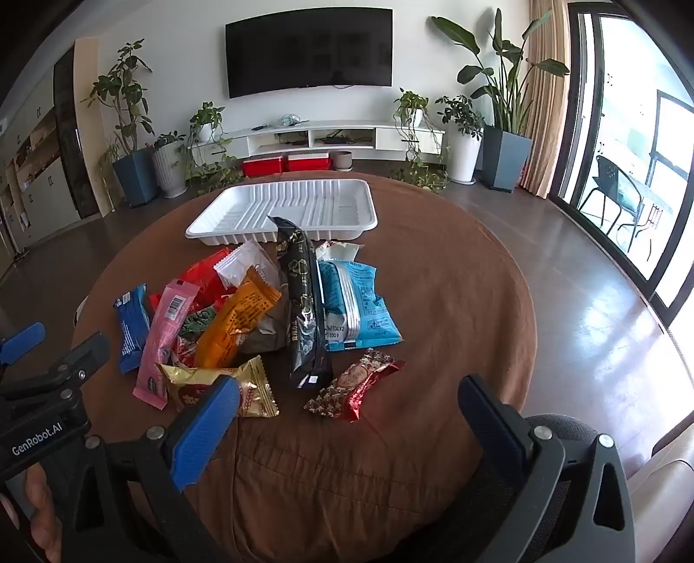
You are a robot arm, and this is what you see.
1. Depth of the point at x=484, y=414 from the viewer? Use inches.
3.1
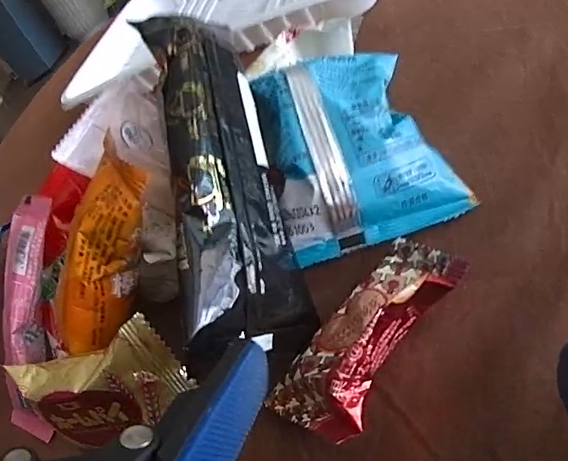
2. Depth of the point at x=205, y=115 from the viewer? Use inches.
5.9
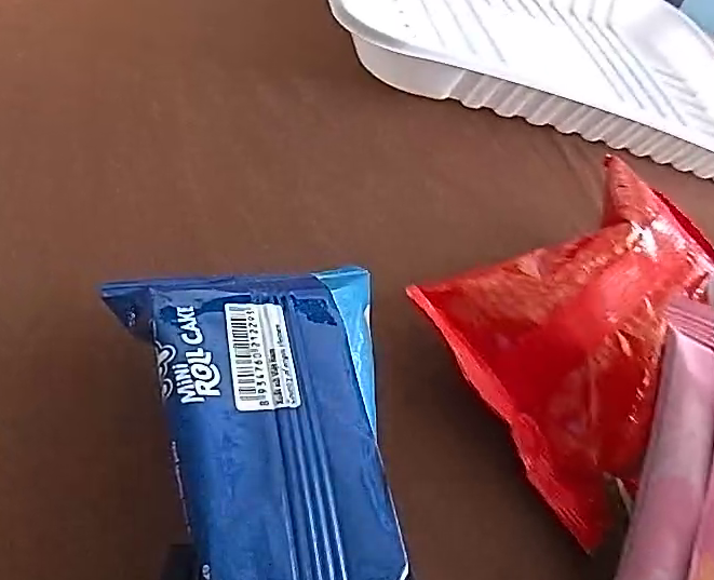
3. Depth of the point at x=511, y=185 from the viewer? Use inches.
10.1
